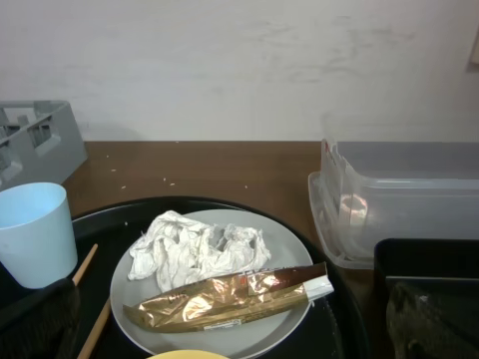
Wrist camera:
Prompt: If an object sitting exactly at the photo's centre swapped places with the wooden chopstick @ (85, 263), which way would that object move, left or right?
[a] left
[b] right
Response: a

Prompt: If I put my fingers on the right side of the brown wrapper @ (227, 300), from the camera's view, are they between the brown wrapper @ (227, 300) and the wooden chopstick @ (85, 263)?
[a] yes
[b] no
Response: b

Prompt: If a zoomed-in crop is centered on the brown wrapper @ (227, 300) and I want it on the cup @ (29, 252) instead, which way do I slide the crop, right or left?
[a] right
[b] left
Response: b

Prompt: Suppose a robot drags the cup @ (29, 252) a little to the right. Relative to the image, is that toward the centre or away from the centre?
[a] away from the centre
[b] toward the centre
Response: b

